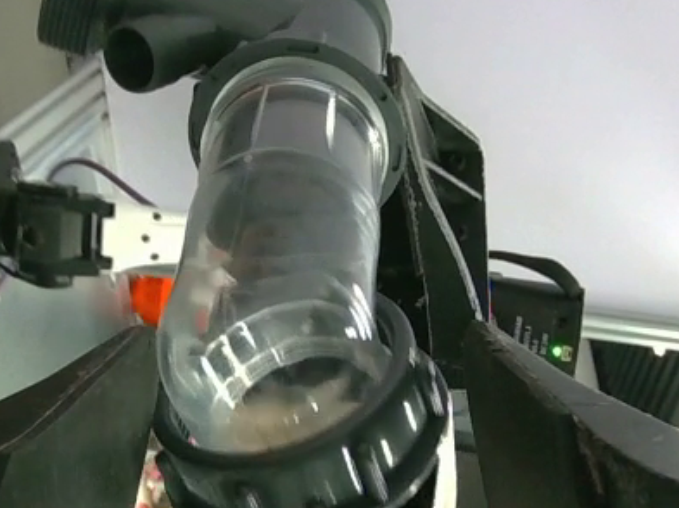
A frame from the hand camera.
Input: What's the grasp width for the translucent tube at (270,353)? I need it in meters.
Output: It's about 0.045 m across.
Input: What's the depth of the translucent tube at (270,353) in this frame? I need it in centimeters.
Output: 13.9 cm, roughly.
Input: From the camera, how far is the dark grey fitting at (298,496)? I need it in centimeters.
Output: Close to 13.3 cm.
